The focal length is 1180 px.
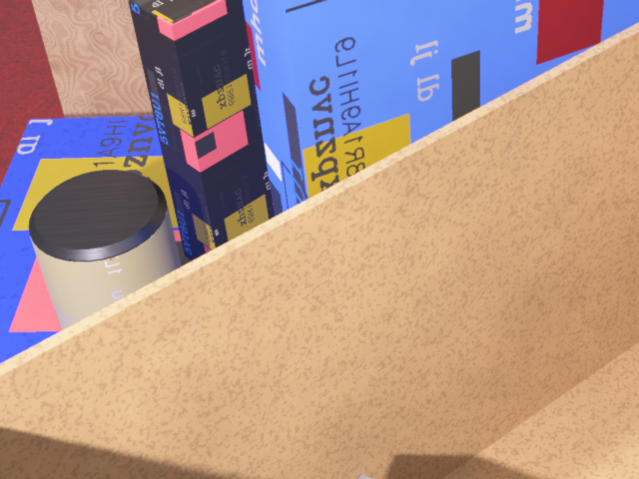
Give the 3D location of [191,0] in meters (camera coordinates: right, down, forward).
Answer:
(-0.068, -0.127, 0.629)

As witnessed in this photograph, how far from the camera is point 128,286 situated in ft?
2.04

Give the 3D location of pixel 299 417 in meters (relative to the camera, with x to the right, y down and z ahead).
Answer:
(-0.009, 0.076, 0.504)

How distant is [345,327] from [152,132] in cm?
41.3

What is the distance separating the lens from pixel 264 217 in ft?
2.40

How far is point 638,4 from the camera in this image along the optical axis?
0.55 meters

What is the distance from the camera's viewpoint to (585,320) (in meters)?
0.61

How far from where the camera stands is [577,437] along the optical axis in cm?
62.0

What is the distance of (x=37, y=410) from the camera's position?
0.41m

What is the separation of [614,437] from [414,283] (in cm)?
18.1

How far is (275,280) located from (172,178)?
0.905ft

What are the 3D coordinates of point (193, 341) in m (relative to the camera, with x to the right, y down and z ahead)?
(-0.047, 0.038, 0.439)

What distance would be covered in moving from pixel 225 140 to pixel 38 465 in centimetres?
29.3

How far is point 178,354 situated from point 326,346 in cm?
7.7

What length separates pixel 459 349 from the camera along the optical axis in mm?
555

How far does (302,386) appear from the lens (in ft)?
1.62

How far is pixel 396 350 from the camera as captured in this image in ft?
1.72
